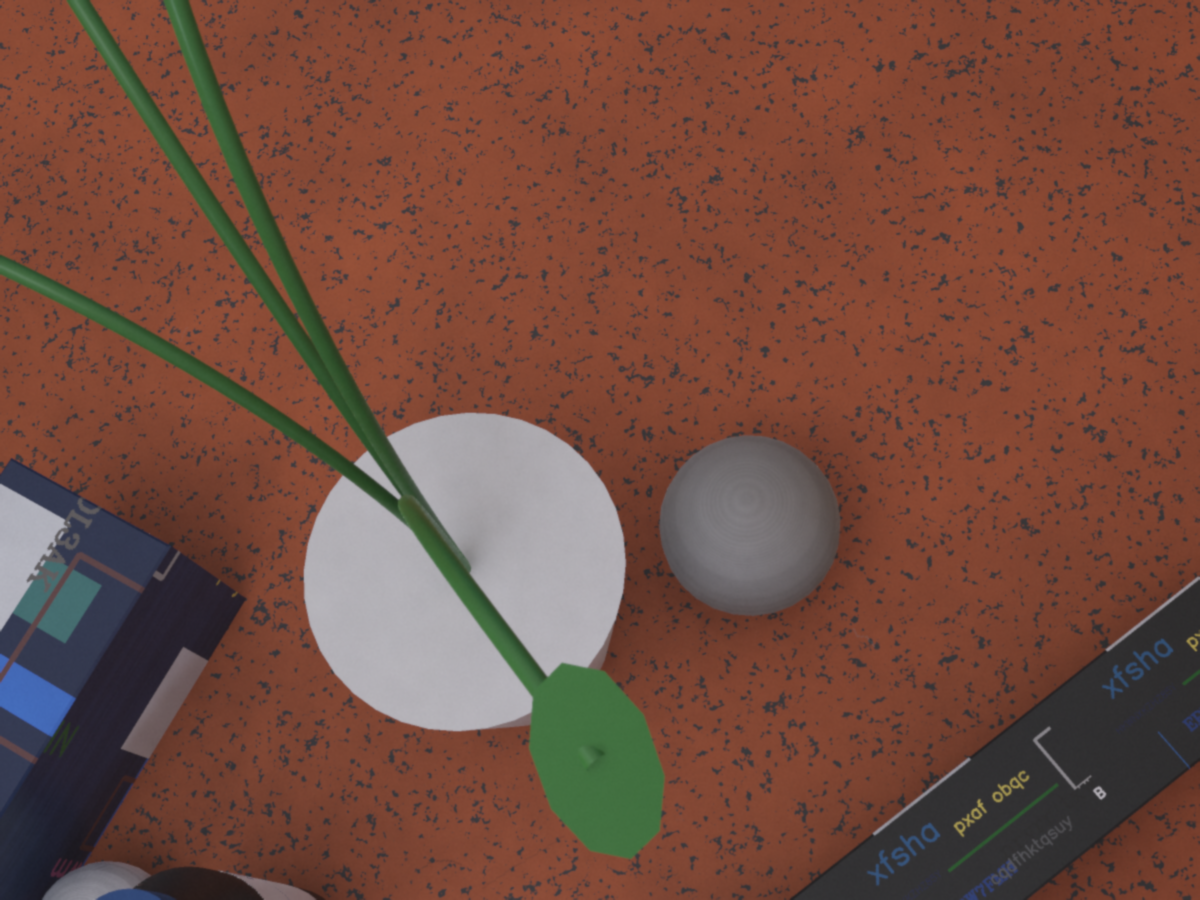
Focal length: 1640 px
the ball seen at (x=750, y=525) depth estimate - 488 millimetres
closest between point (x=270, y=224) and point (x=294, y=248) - point (x=270, y=224)
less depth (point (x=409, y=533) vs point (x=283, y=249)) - point (x=283, y=249)
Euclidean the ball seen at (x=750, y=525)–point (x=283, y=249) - 217 millimetres
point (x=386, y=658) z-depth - 460 millimetres
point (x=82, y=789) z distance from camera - 511 millimetres
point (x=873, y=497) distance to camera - 544 millimetres
